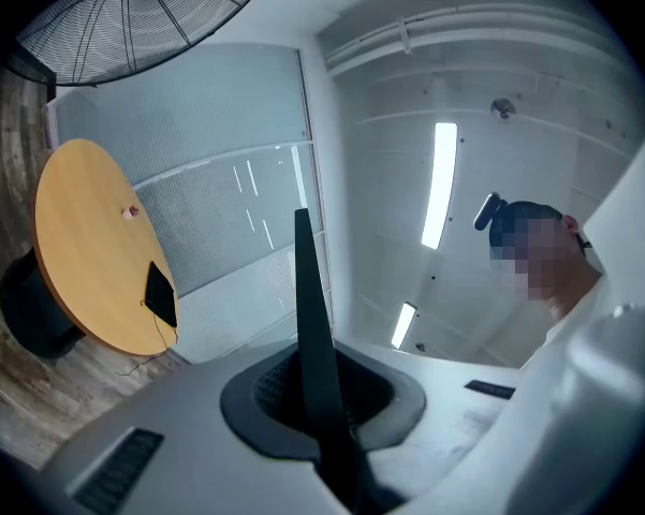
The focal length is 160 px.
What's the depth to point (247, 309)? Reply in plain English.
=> The z-distance from the camera to point (247, 309) is 1.91 meters.
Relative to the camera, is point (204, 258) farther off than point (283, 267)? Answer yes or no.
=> No.
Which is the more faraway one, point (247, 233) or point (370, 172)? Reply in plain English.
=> Depth comparison of point (247, 233) and point (370, 172): the farther is point (370, 172).
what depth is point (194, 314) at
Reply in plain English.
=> The distance between the lens and point (194, 314) is 1.46 meters.
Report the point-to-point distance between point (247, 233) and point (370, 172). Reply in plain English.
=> As the crow flies, point (247, 233) to point (370, 172) is 2.09 meters.
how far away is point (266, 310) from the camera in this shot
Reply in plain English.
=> Point (266, 310) has a depth from the camera of 2.12 meters.
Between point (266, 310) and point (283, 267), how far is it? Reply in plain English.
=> The segment joining point (283, 267) and point (266, 310) has a length of 0.67 meters.
